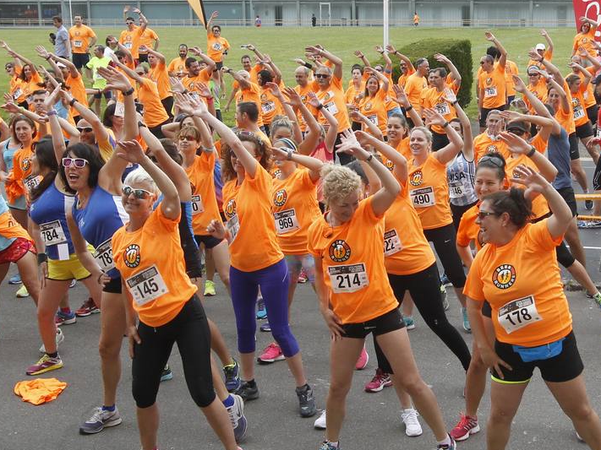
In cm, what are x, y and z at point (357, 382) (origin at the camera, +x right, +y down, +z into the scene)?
(46, 125, 717)

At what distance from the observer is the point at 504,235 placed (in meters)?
4.77

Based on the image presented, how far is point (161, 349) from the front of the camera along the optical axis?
550 centimetres

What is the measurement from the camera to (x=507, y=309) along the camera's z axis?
4747 mm

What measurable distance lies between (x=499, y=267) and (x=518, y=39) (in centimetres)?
3441

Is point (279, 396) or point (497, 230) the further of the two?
point (279, 396)

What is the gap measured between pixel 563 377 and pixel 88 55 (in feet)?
82.4

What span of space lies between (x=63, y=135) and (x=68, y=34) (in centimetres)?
1922

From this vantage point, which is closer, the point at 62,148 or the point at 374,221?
the point at 374,221

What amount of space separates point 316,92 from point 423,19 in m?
42.7

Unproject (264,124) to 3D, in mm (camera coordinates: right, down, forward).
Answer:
(-577, -1711, 15603)

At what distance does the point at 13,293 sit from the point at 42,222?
311cm

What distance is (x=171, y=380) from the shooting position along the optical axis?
757 centimetres

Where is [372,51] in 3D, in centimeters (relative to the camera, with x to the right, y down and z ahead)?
(254, -613, 3164)

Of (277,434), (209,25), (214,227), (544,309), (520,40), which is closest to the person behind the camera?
(544,309)

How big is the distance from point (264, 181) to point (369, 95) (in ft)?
27.8

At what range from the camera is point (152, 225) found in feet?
18.1

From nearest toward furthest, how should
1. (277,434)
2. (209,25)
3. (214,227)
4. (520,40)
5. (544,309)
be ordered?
(544,309), (277,434), (214,227), (209,25), (520,40)

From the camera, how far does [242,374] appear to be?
22.6ft

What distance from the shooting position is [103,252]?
20.3 ft

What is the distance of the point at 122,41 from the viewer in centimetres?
2686

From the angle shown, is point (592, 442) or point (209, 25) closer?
point (592, 442)

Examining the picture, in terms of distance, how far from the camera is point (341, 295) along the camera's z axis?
5434 mm
